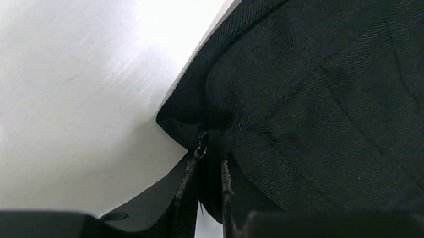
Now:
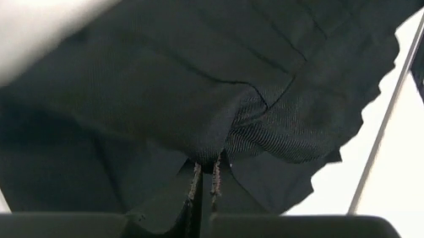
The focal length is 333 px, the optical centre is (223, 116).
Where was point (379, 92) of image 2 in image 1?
out of view
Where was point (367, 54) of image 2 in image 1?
out of view
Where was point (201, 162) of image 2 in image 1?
on the gripper
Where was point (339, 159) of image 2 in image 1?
out of view
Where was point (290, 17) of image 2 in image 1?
out of view
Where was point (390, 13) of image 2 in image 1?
out of view
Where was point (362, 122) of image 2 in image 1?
out of view
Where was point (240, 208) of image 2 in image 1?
on the gripper
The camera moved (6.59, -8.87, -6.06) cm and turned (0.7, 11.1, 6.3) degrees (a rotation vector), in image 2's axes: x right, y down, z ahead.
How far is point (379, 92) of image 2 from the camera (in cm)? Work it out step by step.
Same point in image 1: out of view, so can't triangulate
Depth ≈ 45.5 cm
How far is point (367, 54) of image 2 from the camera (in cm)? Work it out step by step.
Same point in image 1: out of view, so can't triangulate
Depth ≈ 37.5 cm
